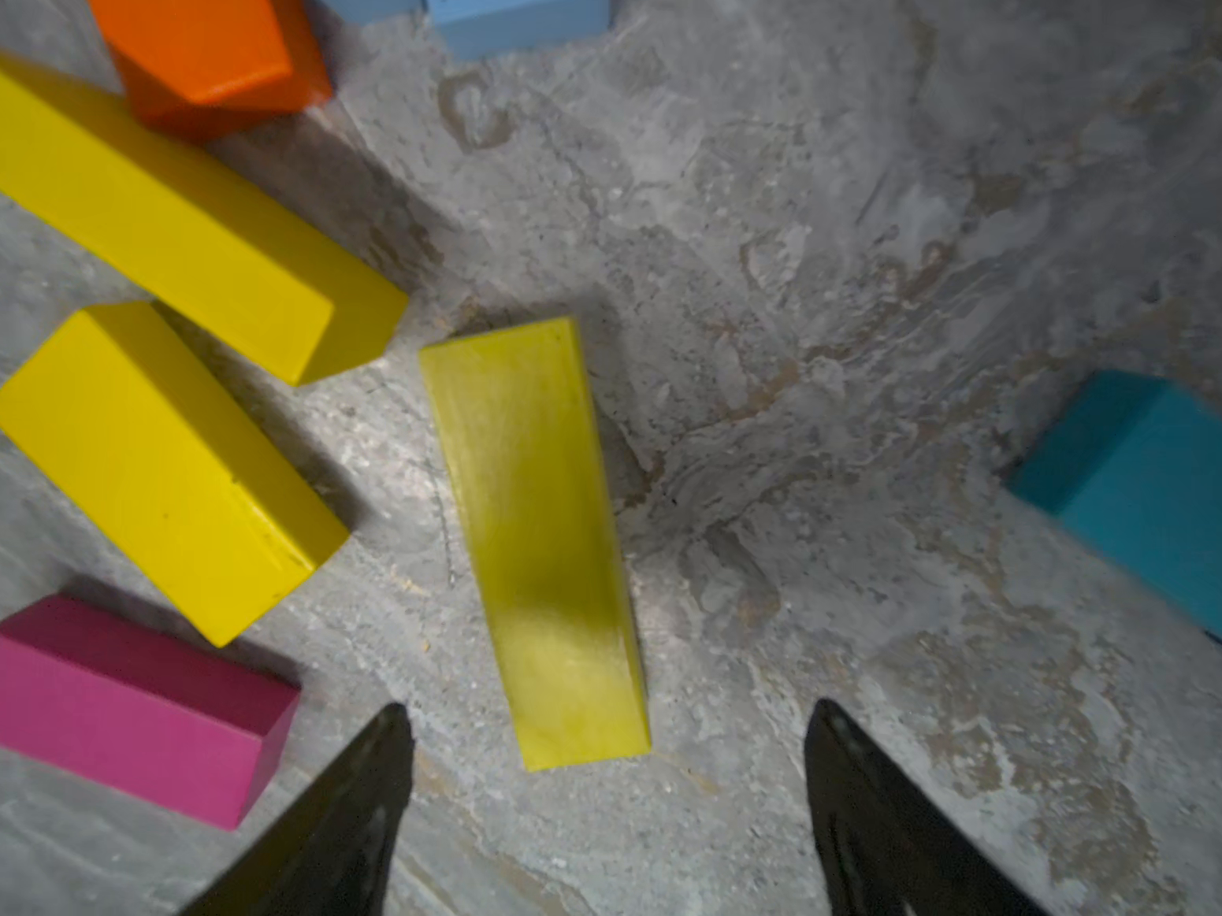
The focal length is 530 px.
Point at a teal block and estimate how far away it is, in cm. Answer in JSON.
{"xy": [1149, 477], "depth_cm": 10.2}
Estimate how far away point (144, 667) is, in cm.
11.9
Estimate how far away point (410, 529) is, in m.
0.121
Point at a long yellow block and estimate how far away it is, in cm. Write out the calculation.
Pixel: (513, 409)
Edge pixels: (495, 332), (587, 761)
Size in pixels = sqrt((587 - 495)^2 + (761 - 332)^2) = 439 px
Actual size ≈ 8.9 cm
Depth = focal length * actual size / size in pixels = 530 * 8.9 / 439 = 10.7 cm
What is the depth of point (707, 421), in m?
0.114
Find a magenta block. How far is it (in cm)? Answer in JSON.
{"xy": [98, 697], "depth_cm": 11.5}
